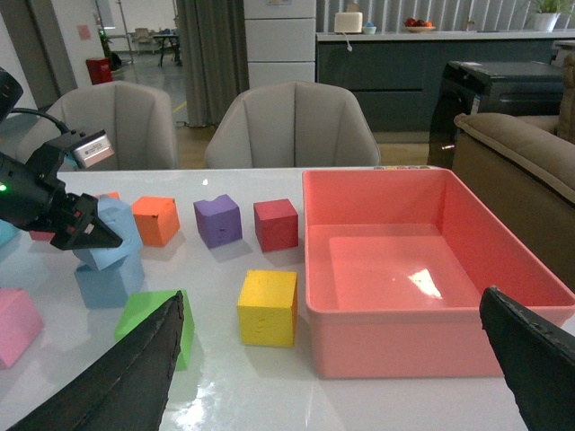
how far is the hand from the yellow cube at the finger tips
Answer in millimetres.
288

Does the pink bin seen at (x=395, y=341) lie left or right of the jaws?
right

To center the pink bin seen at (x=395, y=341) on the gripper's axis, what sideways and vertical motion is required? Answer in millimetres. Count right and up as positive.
(92, -196)

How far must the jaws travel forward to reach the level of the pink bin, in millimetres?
156

